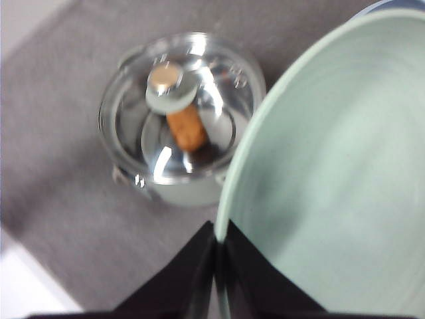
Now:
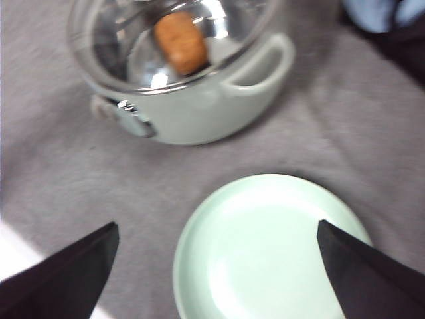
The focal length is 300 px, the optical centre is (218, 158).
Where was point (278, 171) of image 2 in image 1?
hidden
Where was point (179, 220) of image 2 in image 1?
hidden
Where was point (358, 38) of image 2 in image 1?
hidden
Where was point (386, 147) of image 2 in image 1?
hidden
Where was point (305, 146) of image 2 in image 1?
hidden
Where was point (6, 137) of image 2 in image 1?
[29, 174]
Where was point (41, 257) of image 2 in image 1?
[57, 284]
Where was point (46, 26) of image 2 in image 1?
[68, 75]
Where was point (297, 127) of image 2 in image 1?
hidden
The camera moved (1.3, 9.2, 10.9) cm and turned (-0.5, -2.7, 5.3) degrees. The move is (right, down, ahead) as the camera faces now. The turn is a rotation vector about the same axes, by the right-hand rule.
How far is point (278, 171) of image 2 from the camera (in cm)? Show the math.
In image 1: hidden, so can't triangulate
Estimated depth ≈ 36.3 cm
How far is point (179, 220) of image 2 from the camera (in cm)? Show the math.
In image 1: hidden, so can't triangulate
Estimated depth ≈ 37.1 cm
